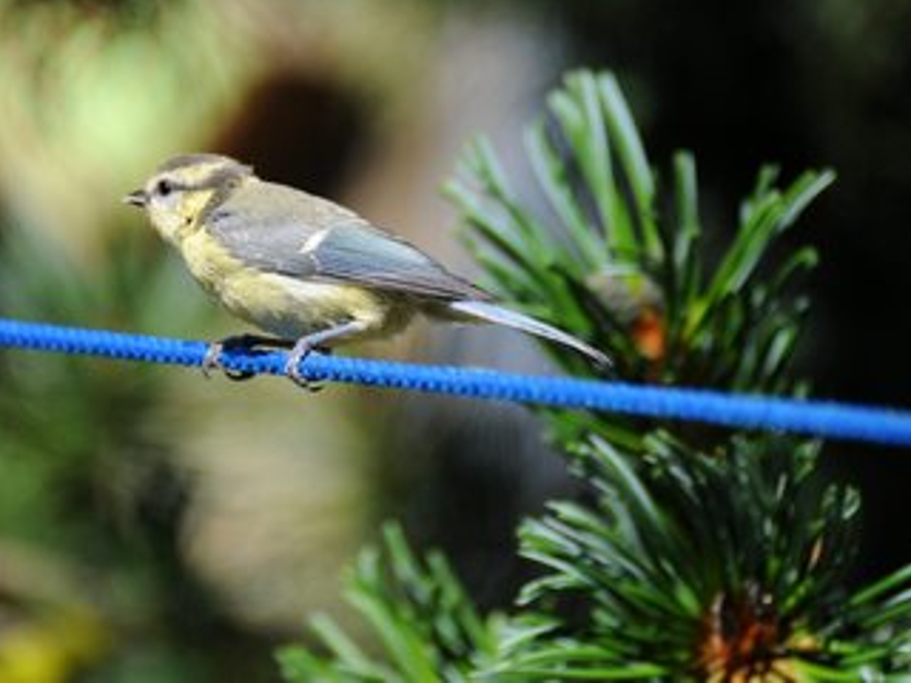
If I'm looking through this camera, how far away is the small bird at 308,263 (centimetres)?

62.8 cm

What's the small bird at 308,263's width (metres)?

0.043 m

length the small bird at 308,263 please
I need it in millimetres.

112 mm

